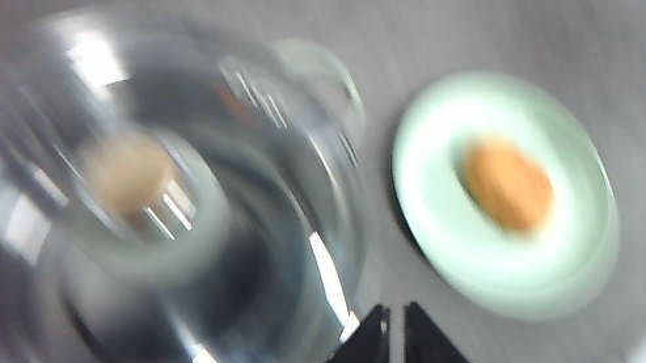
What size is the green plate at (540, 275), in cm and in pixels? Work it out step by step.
Actual size ≈ 24.6 cm
Edges: (446, 77), (564, 313)
Size in pixels = √((564 - 446)² + (313 - 77)²) = 264 px
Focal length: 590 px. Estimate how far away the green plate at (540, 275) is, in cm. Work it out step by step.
Depth = focal length · actual size / size in pixels = 590 · 24.6 / 264 = 55.0 cm
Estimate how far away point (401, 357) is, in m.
0.11
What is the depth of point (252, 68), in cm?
36.6
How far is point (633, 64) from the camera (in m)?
0.65
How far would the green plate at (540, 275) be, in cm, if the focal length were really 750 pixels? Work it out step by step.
Depth = focal length · actual size / size in pixels = 750 · 24.6 / 264 = 69.9 cm
